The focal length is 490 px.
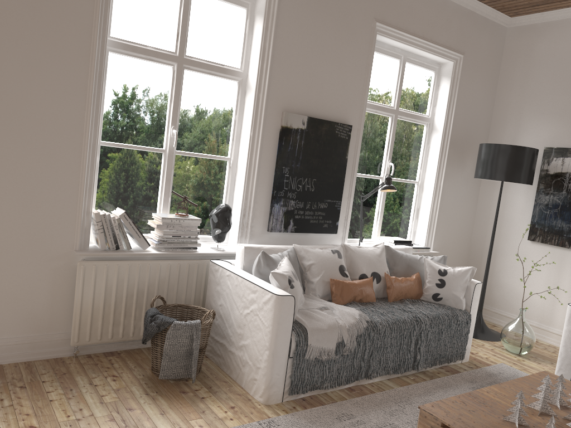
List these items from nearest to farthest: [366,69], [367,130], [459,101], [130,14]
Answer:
[130,14] → [366,69] → [367,130] → [459,101]

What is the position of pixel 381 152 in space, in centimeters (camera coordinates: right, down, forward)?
(90, -58, 464)

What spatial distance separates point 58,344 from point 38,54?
171 centimetres

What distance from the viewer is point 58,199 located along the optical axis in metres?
2.90

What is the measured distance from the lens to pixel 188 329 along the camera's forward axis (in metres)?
2.84

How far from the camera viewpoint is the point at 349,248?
374 centimetres

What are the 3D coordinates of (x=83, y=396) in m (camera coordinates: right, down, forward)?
(-1.06, 0.96, 2.61)

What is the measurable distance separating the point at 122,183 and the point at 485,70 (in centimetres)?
378

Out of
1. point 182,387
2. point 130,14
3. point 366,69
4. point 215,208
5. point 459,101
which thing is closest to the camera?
point 182,387

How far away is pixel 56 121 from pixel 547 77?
14.3 ft

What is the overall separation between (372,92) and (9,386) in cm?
353

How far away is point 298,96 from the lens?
375cm

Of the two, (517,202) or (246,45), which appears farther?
(517,202)

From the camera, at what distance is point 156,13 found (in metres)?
3.26

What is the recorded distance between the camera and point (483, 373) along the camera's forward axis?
3658 mm

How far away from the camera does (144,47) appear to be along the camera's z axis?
3215 millimetres

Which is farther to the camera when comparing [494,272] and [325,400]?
[494,272]

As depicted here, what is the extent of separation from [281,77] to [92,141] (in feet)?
4.68

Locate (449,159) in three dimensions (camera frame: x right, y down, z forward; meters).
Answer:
(1.63, -0.54, 4.91)

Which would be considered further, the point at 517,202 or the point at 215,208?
the point at 517,202

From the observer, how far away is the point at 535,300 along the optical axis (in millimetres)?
4755

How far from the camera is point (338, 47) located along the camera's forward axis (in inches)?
153

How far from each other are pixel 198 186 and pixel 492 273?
3.26m
